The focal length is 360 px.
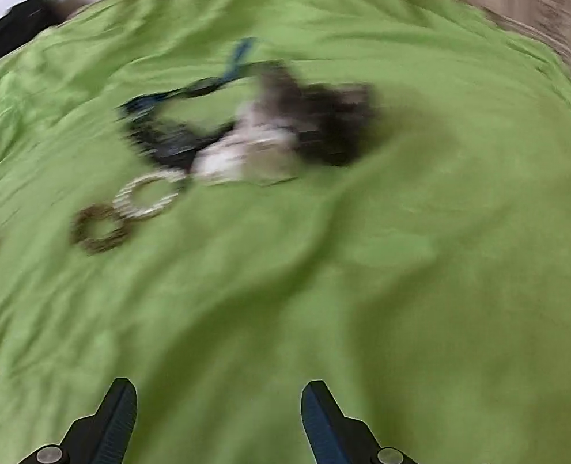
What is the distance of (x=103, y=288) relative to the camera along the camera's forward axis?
0.759ft

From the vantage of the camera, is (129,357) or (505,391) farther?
(129,357)

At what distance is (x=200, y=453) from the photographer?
0.136 m

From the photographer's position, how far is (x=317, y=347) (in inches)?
6.59

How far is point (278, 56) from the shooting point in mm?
446

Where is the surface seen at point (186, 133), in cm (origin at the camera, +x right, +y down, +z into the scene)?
(-8.9, -9.5, 31.5)

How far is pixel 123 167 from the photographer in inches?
13.56

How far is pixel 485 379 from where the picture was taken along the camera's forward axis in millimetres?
136

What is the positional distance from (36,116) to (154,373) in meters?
0.609

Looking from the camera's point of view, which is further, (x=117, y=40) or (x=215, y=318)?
(x=117, y=40)

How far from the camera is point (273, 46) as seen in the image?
1.483ft

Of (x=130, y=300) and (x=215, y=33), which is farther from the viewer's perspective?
(x=215, y=33)

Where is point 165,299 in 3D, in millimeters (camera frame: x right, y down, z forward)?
(-76, 42, 212)

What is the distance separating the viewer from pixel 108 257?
0.834 feet

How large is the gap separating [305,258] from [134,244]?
0.451 ft

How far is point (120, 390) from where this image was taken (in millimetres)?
89

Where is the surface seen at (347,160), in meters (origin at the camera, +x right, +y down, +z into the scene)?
(0.048, -0.055, 0.264)

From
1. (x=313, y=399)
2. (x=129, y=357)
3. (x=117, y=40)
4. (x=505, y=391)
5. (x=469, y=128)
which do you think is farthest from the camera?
(x=117, y=40)

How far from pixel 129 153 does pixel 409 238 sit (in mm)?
303

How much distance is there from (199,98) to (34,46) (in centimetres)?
41.5

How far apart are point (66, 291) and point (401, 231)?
24.8cm

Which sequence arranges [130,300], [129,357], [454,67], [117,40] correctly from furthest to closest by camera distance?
[117,40], [454,67], [130,300], [129,357]
